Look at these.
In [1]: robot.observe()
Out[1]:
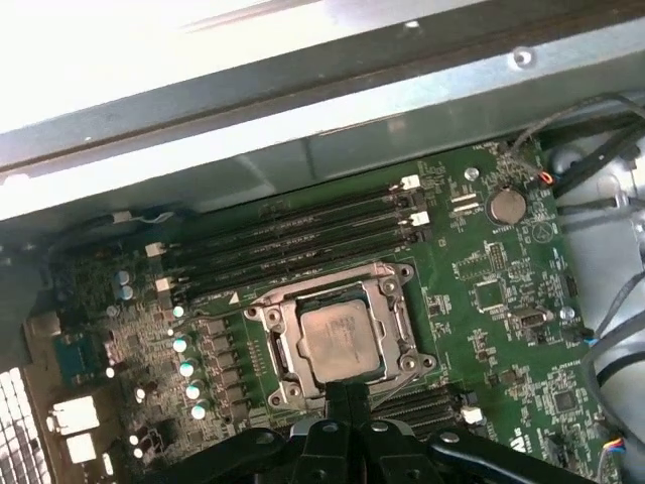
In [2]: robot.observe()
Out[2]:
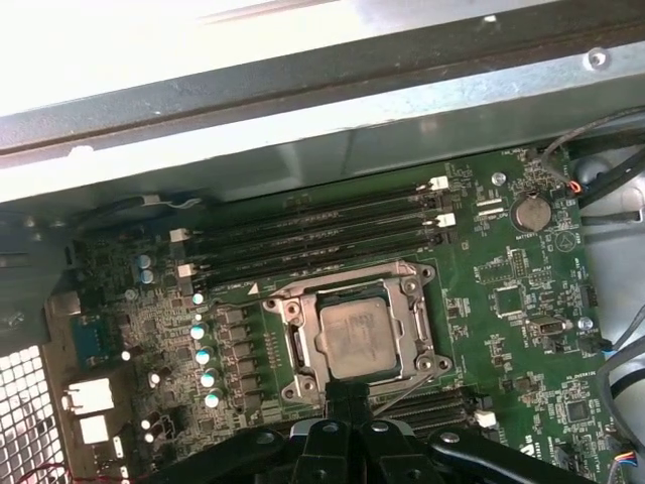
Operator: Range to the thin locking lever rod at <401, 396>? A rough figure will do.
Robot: 237 mm
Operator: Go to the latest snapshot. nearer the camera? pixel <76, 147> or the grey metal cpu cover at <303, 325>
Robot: pixel <76, 147>
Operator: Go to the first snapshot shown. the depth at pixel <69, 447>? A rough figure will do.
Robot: 213 mm
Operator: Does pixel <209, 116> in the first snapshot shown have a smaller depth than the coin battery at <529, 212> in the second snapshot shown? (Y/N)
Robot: Y
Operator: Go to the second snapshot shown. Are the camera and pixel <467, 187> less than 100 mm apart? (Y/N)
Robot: N
